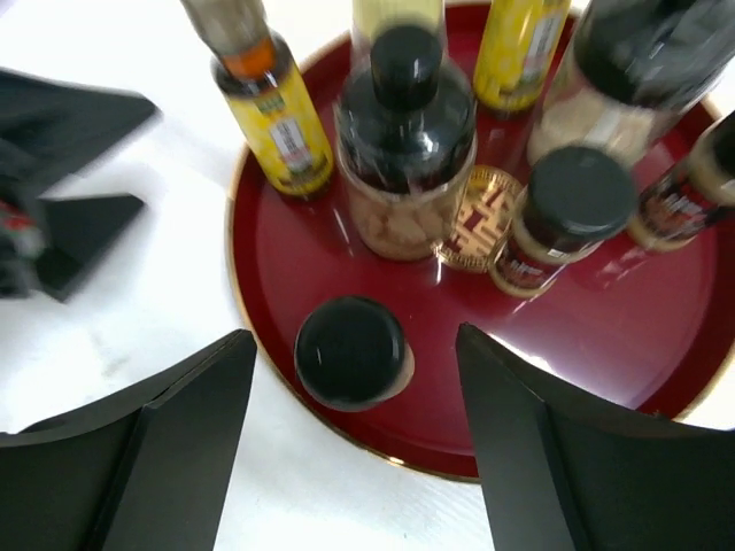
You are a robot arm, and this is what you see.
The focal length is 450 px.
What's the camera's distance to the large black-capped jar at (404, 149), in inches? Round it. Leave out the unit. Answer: 7
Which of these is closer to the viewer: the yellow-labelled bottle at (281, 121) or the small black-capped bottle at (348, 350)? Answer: small black-capped bottle
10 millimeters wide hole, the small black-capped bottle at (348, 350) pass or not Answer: no
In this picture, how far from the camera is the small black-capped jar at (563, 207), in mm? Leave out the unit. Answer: 167
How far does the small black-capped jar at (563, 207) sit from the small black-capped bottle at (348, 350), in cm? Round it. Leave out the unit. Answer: 10
